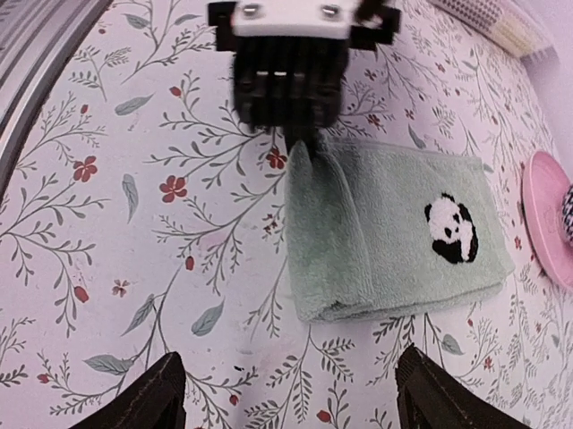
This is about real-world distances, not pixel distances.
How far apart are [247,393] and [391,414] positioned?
0.11 metres

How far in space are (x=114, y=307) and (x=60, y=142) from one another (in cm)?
11.8

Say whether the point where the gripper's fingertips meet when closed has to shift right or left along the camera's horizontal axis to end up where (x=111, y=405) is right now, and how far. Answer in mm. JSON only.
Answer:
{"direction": "left", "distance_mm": 46}

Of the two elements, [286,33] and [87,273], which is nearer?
[286,33]

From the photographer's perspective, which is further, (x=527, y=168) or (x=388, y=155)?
(x=527, y=168)

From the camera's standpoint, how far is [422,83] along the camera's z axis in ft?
0.98

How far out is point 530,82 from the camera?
0.46 metres

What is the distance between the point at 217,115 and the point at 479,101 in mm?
343

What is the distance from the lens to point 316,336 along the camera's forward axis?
18.2 centimetres

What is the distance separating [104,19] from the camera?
203 millimetres

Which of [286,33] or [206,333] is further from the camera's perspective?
[206,333]

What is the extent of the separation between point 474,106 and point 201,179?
34.4 cm

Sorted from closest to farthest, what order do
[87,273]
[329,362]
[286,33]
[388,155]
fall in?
[286,33], [87,273], [329,362], [388,155]

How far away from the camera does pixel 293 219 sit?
0.637 ft

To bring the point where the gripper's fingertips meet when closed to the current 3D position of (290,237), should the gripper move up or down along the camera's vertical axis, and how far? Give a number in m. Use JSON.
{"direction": "up", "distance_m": 0.037}

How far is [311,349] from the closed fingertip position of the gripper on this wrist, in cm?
9.3

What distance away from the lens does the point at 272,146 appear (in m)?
0.21

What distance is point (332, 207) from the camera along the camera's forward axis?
198mm

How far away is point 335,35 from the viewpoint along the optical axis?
7.6 cm

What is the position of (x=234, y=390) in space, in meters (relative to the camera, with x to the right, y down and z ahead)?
(-0.032, 0.105, 0.157)

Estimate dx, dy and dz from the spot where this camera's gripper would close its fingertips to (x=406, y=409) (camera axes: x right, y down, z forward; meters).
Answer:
(0.038, 0.013, -0.012)

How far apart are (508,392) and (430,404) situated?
270mm

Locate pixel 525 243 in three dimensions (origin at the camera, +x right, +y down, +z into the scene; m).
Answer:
(0.279, 0.036, 0.283)

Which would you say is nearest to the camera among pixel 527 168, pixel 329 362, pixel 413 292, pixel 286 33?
pixel 286 33

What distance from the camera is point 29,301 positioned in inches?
5.22

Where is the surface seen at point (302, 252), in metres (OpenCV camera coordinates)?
(0.009, 0.025, 0.189)
